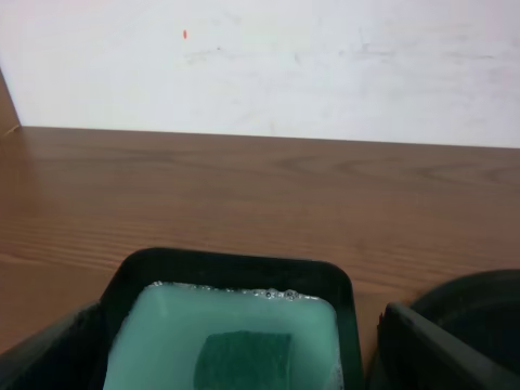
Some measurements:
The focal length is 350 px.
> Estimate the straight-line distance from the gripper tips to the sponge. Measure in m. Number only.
0.156
